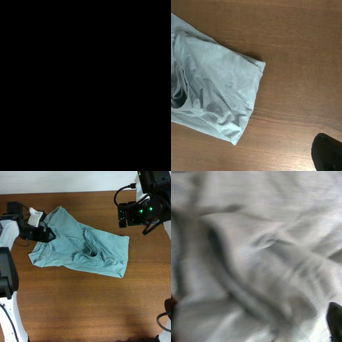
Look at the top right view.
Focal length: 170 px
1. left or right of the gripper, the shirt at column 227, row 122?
left
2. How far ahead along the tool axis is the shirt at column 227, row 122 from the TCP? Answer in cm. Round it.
22 centimeters
